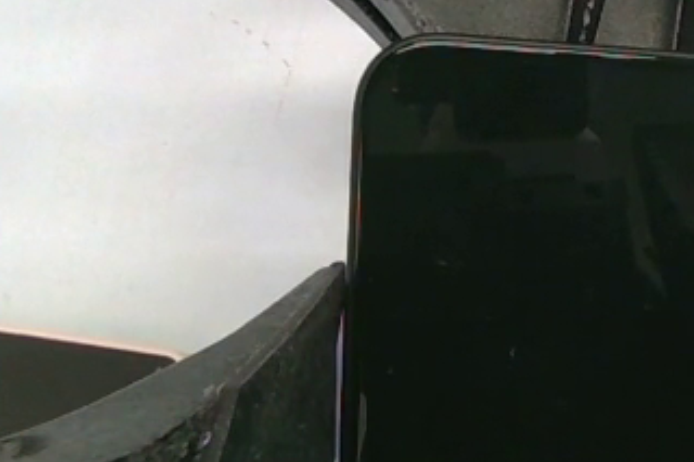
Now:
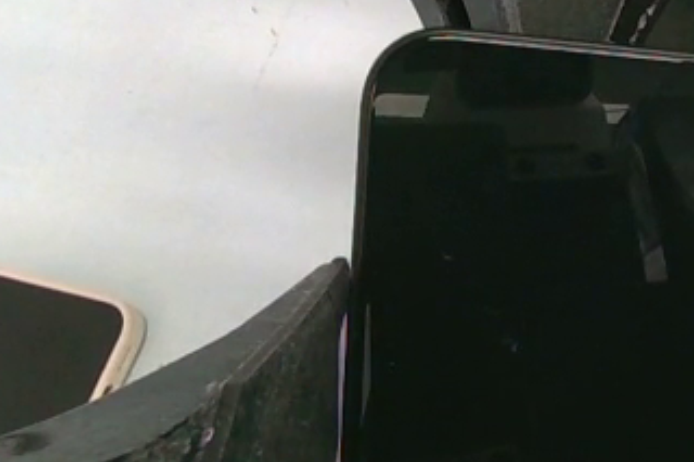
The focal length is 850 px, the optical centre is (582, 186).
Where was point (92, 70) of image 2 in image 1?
[127, 128]
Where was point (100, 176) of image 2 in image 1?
[148, 232]
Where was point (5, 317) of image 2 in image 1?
[80, 382]
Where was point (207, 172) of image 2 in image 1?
[242, 214]
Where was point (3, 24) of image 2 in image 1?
[44, 96]
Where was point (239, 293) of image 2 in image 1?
hidden
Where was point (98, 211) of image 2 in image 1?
[150, 266]
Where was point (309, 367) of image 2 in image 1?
on the gripper
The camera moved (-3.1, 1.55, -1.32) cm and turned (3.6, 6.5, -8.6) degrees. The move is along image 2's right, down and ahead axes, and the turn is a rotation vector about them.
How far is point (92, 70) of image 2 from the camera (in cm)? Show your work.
In image 1: (127, 128)
Lens distortion: small
Without the rotation = (127, 128) rotated by (-3.6, -6.5, 8.6) degrees = (8, 100)
Shift in x = 8 - 92 = -84 px
Pixels from centre = 8 - 582 = -574 px
Depth = (focal length × move right - pixels from centre × move ahead) / shift = (850 × (-3.1) - (-574) × (-1.32)) / (-84) = (-2635 - 757.68) / (-84) = -3392.68 / (-84) = 40.4 cm
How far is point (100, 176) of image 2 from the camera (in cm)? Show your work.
In image 1: (148, 232)
Lens distortion: small
Without the rotation = (148, 232) rotated by (-3.6, -6.5, 8.6) degrees = (11, 213)
Shift in x = 11 - 100 = -89 px
Pixels from centre = 11 - 582 = -571 px
Depth = (focal length × move right - pixels from centre × move ahead) / shift = (850 × (-3.1) - (-571) × (-1.32)) / (-89) = (-2635 - 753.72) / (-89) = -3388.72 / (-89) = 38.1 cm
